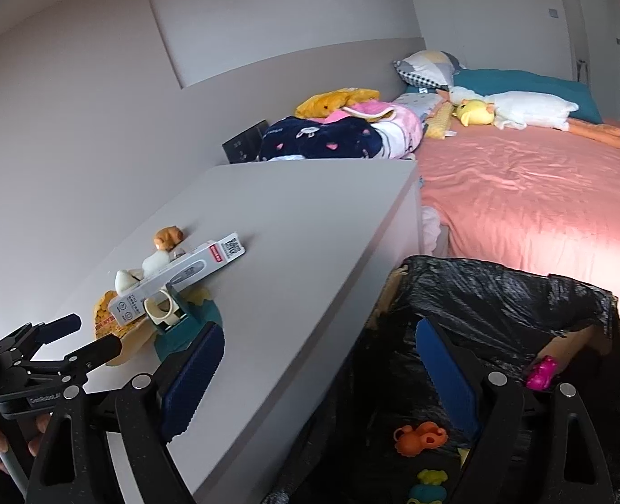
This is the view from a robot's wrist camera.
Q: At what distance from the camera does the lined bin seen at (500,297) appear (mm)?
A: About 283 millimeters from the camera.
Q: At what distance from the camera does the bed seen at (545,207) appear (mm)?
A: About 576 millimeters from the camera.
Q: At what distance from the camera does the surface at (85,286) appear (mm)?
A: About 397 millimeters from the camera.
